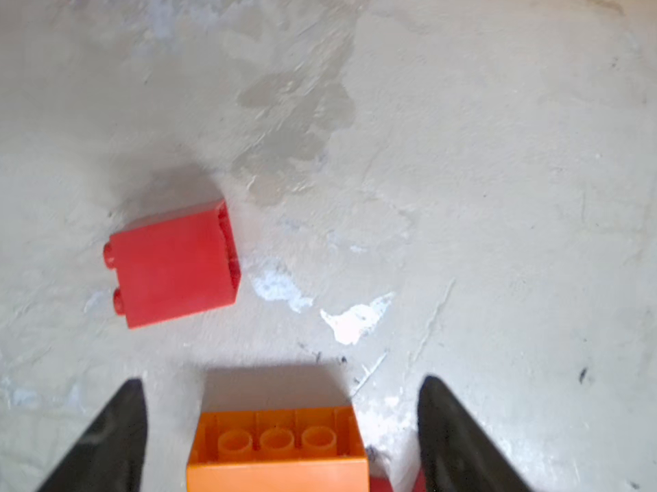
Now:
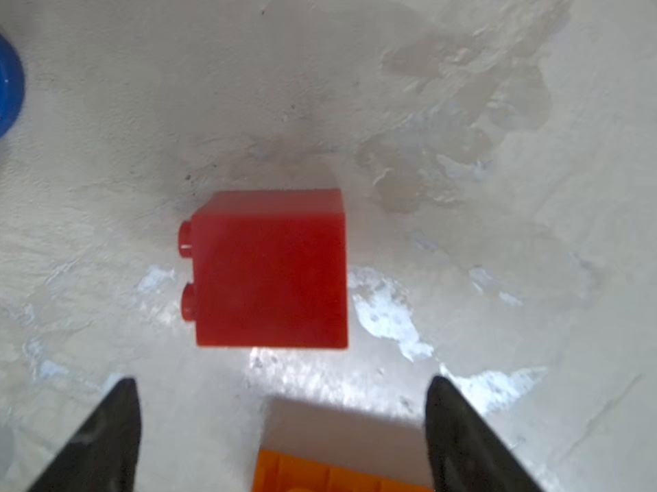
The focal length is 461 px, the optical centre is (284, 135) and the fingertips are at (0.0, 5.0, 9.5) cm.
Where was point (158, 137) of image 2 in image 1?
[82, 189]
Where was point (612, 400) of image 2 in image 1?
[441, 304]
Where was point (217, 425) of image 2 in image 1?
[164, 403]
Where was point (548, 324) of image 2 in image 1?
[387, 261]
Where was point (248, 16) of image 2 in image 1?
[135, 87]
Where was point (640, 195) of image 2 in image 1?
[426, 156]
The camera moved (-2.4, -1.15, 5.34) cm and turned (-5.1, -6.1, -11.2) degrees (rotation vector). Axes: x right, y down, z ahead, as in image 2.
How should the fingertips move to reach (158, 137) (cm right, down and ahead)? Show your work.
Same point in image 1: (82, 189)
Lens distortion: small, but non-square pixels can throw off triangulation
Depth ≈ 14.5 cm
Right of the camera = (x − centre x) × depth ÷ focal length = (158 − 284) × 14.5 ÷ 461 = -4.0 cm
Down from the camera = (y − centre y) × depth ÷ focal length = (137 − 135) × 14.5 ÷ 461 = 0.1 cm
From the fingertips = (right, down, depth) − fingertips = (-4.0, 0.1, 14.5) − (0.0, 5.0, 9.5) = (-4.0, -4.9, 5.0) cm
If I closed now, would that point be between the fingertips? no
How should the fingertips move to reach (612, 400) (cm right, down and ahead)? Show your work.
Same point in image 1: (441, 304)
Lens distortion: small
Corrected for the turn = (441, 304) rotated by (5.1, 6.1, 11.2) degrees = (459, 296)
Parallax in x = 459 − 612 = -153 px
Pixels from centre = 459 − 284 = 175 px
Depth = (focal length × move right − pixels from centre × move ahead) ÷ parallax = (461 × (-2.4) − 175 × 5.34) ÷ (-153) = (-1106.4 − 934.5) ÷ (-153) = -2040.9 ÷ (-153) = 13.3 cm
Right of the camera ≈ 9.5 cm
Down from the camera ≈ 7.2 cm
From the fingertips = (right, down, depth) − fingertips = (9.5, 7.2, 13.3) − (0.0, 5.0, 9.5) = (9.5, 2.2, 3.8) cm
If I closed now, would that point be between the fingertips? no
